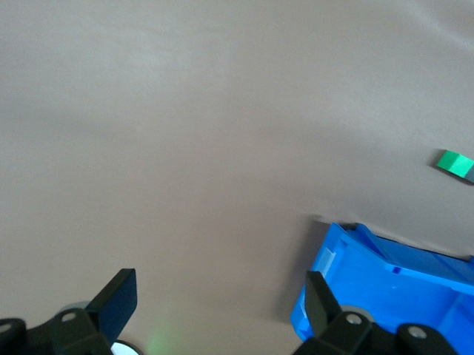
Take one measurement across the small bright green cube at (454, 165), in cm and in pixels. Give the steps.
True span ≈ 3.4 cm
Opposite edges: (451, 172), (460, 155)
Apparent span = √((460 - 451)² + (172 - 155)²) = 19 px
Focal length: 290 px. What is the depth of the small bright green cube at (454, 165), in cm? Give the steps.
Distance from the camera = focal length · true span / apparent span = 290 · 3.4 / 19 = 51.9 cm
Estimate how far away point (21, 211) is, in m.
0.59
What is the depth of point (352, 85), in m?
0.51
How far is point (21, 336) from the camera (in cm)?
9.8
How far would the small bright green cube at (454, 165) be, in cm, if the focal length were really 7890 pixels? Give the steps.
Distance from the camera = focal length · true span / apparent span = 7890 · 3.4 / 19 = 1411.9 cm
